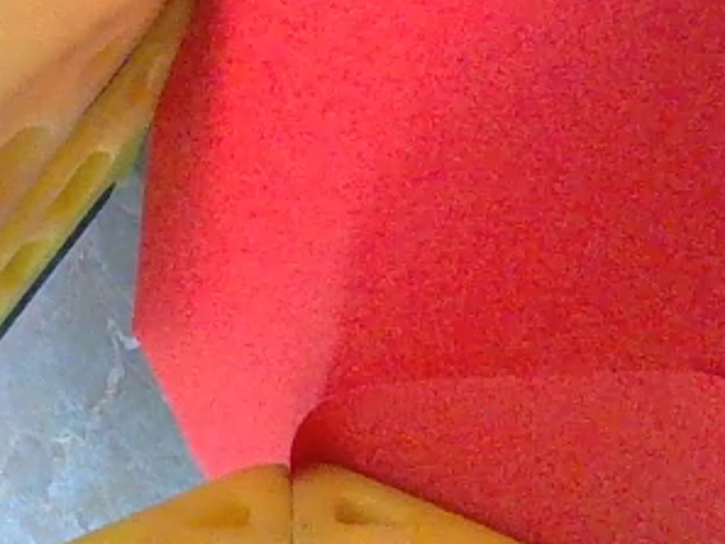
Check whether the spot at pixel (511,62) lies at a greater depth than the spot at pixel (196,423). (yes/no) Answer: no
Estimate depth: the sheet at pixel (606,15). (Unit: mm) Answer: about 57 mm
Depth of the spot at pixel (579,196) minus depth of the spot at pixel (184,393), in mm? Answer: about -65 mm
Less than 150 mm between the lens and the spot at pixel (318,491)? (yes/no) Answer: yes
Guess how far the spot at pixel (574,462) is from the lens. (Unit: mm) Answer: about 69 mm
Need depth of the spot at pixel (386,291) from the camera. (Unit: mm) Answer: about 84 mm
